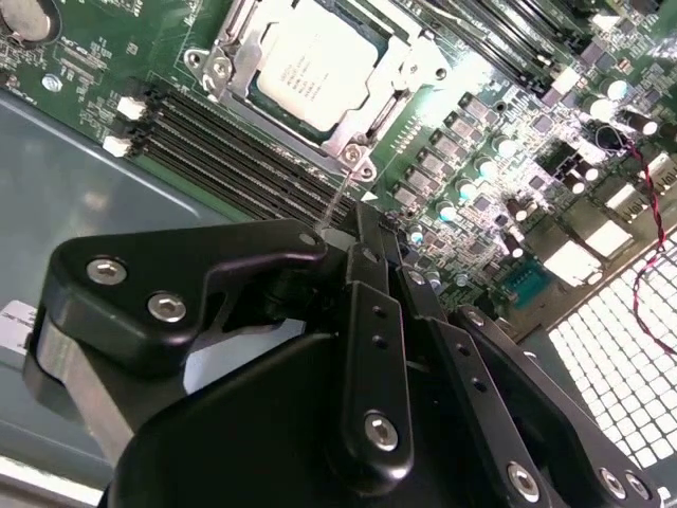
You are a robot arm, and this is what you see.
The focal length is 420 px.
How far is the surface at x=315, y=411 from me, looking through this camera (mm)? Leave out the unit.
70
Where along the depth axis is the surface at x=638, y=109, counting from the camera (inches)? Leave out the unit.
7.4
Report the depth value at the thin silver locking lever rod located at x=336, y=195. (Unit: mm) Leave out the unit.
214
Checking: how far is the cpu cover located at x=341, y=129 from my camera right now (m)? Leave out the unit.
0.192
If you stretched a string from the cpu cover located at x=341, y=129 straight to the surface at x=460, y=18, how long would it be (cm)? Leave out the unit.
6.7
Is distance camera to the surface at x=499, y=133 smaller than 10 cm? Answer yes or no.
no
